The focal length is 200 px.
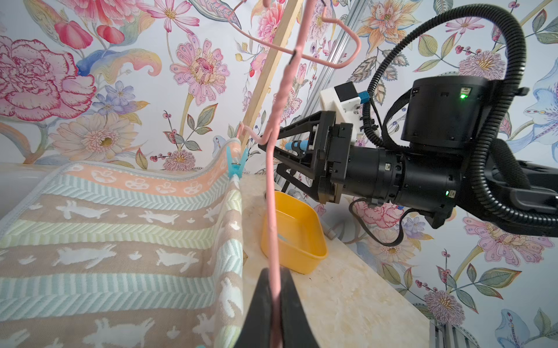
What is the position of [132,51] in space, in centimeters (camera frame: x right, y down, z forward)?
(-29.3, -22.6, 39.6)

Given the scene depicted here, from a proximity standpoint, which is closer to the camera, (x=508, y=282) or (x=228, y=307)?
(x=228, y=307)

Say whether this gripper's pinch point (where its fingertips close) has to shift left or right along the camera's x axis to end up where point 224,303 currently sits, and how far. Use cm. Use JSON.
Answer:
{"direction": "left", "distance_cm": 3.8}

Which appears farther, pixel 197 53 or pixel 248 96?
pixel 248 96

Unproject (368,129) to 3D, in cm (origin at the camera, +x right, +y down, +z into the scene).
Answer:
(11.3, -4.6, 24.0)

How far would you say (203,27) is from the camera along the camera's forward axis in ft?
1.510

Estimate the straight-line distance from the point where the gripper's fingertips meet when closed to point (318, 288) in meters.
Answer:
0.417

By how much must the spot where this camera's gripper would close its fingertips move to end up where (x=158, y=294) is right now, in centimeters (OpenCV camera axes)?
(-11.4, 6.2, 9.3)

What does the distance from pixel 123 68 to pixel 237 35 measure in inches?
11.03

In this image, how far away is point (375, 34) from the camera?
72.8 centimetres

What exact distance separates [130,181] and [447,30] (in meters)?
0.904

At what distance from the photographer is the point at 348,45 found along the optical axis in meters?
0.791

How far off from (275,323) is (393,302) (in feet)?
2.054

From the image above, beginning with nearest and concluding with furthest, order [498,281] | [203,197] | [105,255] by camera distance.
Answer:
[105,255] < [203,197] < [498,281]

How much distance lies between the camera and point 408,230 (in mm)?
642

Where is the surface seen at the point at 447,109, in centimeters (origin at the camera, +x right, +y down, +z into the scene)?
(14.3, -4.7, 16.3)

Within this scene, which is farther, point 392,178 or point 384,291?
point 384,291

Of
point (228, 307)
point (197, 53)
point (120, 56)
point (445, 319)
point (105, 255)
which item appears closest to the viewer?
point (228, 307)

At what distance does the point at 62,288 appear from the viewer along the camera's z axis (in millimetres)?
161

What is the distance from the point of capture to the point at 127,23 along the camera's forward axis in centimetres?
37.3

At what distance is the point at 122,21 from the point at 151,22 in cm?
5.0

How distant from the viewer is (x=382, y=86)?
706 mm

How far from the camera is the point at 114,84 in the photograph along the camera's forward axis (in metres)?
0.403

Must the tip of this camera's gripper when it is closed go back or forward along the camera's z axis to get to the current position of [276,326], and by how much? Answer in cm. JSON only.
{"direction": "back", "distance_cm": 2.7}

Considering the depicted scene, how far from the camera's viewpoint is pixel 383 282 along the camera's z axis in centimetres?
59.3

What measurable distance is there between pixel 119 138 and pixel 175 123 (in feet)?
0.423

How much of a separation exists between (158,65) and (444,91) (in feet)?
1.688
